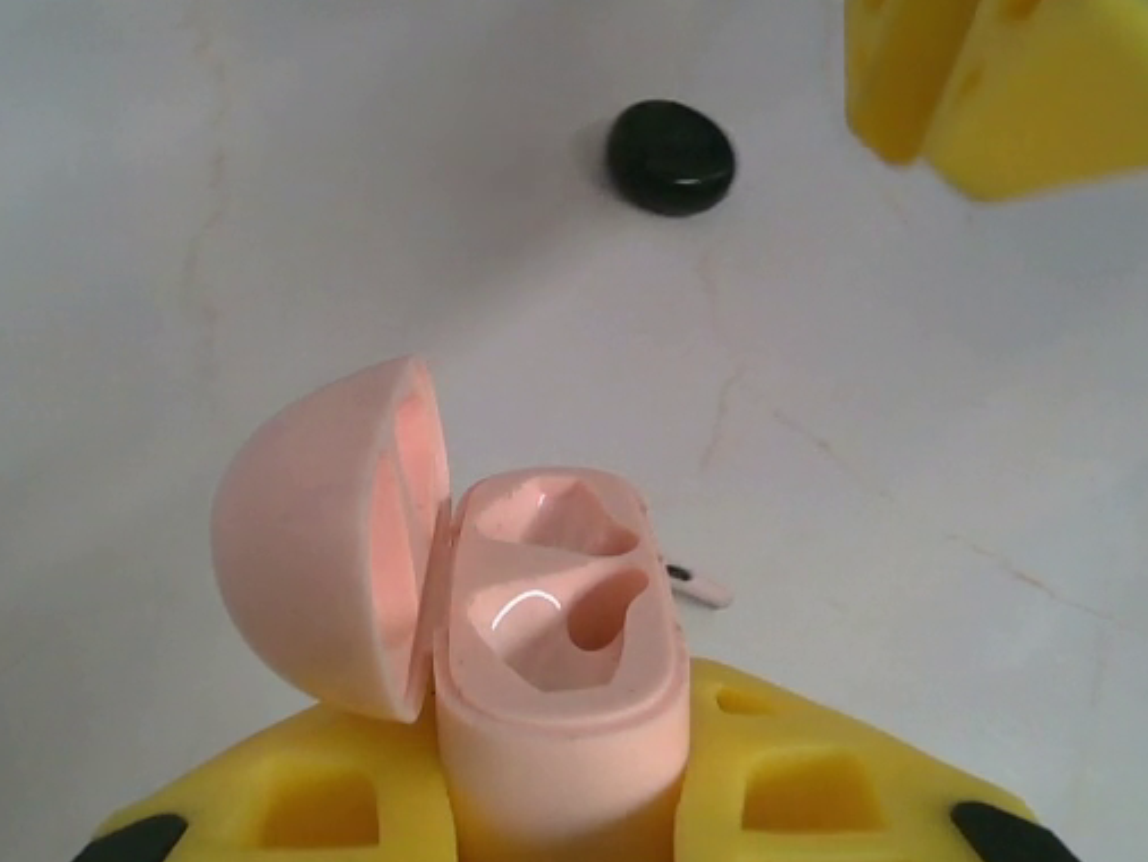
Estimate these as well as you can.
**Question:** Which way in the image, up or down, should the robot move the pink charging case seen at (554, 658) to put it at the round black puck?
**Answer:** up

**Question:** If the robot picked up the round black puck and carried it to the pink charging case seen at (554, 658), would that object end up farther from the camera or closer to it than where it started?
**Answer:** closer

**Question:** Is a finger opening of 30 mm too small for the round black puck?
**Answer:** yes

